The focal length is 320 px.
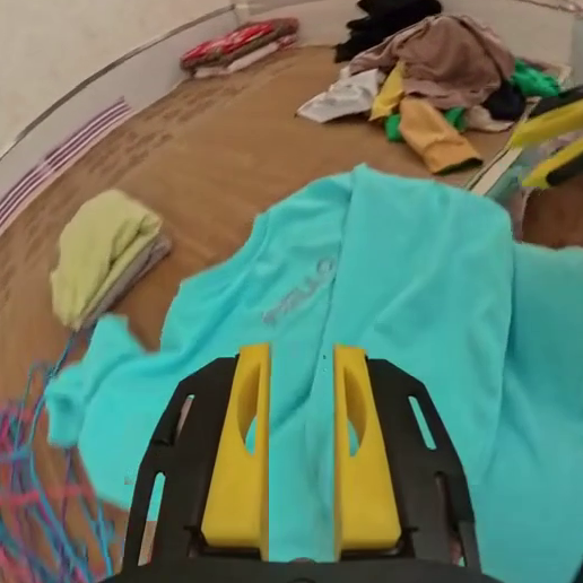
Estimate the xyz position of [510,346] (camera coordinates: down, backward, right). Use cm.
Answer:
(4.7, -26.5, 21.5)

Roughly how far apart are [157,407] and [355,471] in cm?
36.6

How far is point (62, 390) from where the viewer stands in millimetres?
400

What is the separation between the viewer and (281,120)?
862mm

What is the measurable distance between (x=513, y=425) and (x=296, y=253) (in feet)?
1.164

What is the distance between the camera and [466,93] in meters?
0.580

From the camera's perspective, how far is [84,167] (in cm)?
138.7

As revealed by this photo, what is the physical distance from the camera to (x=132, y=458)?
31.8 centimetres

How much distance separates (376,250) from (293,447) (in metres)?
0.266

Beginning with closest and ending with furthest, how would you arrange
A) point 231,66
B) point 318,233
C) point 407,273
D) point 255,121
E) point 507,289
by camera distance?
point 507,289, point 407,273, point 318,233, point 255,121, point 231,66

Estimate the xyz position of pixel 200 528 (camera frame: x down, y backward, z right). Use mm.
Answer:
(51, -56, -21)

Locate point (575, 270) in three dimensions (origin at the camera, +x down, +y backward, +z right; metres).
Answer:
(-0.033, -0.234, 0.272)

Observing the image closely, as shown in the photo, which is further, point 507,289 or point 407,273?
point 407,273

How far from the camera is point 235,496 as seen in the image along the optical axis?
6.2 centimetres

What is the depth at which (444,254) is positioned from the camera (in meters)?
0.356

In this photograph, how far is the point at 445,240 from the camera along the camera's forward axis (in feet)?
1.208

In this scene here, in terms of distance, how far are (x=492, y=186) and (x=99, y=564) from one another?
2.729 feet

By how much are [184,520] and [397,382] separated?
2.87 inches

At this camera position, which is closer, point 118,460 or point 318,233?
point 118,460

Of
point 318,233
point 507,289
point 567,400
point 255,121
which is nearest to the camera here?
point 567,400

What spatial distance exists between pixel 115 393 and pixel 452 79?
2.924ft

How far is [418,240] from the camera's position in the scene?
0.389 meters

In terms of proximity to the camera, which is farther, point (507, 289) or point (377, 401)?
point (507, 289)
